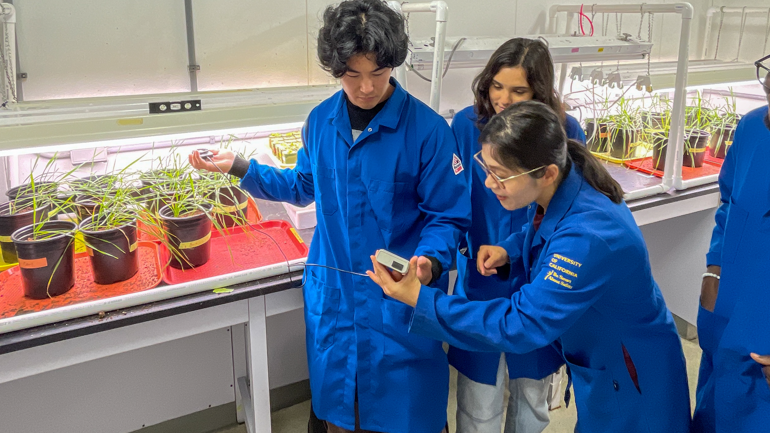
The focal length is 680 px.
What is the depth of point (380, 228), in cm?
143.8
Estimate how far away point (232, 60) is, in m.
2.042
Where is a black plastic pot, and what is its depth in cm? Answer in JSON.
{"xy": [45, 259], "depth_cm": 136.7}
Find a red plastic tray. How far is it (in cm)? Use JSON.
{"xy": [80, 288], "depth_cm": 146.0}
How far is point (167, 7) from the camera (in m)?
1.906
